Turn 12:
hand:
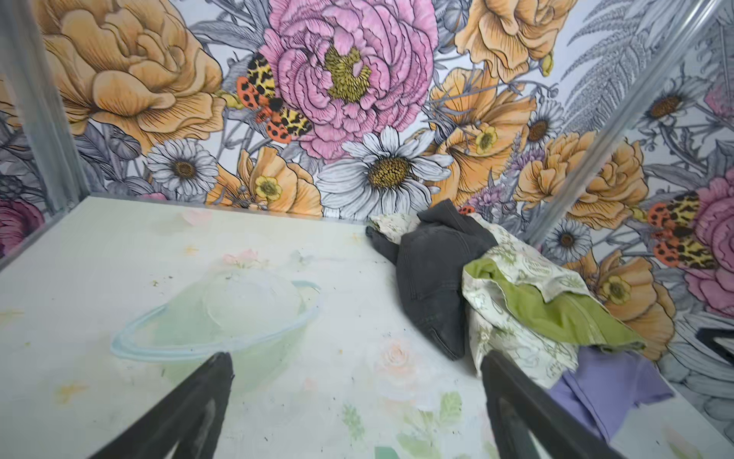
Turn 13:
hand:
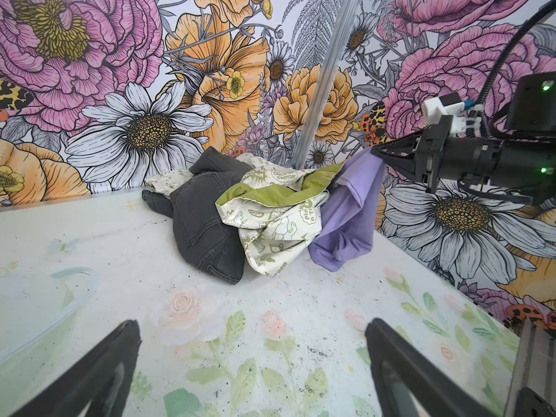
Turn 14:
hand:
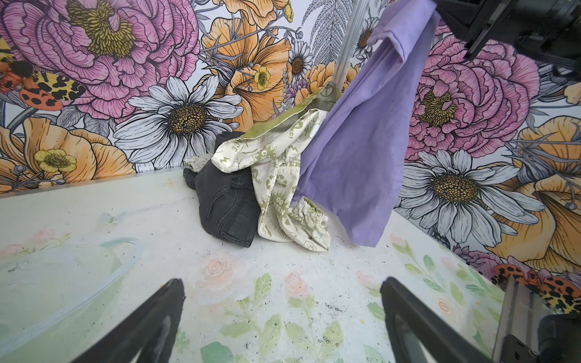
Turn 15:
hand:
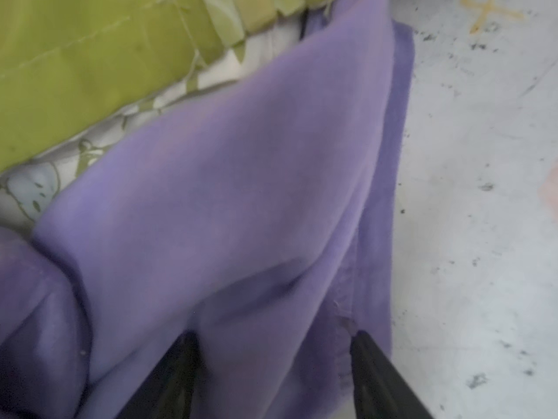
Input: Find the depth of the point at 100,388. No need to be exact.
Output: Around 105 mm
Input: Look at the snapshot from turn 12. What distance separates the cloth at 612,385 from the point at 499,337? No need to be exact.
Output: Around 195 mm
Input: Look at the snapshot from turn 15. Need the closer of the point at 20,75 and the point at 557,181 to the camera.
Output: The point at 20,75
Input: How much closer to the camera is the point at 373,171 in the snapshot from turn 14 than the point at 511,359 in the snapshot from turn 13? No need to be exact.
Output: 96 mm
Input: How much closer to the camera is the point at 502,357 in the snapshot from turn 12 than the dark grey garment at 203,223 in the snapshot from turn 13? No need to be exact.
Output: 320 mm
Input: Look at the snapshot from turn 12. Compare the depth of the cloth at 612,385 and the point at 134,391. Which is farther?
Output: The cloth at 612,385
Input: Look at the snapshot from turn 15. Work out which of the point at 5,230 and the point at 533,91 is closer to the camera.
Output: The point at 5,230
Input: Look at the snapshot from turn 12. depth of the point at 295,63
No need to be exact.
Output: Around 478 mm
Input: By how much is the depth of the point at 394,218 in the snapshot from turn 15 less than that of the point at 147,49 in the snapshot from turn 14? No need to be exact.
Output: 315 mm
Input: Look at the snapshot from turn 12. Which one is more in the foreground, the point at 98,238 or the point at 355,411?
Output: The point at 355,411
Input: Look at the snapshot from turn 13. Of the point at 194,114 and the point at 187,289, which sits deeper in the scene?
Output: The point at 194,114
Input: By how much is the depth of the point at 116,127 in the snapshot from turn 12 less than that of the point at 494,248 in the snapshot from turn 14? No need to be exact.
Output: 82 mm
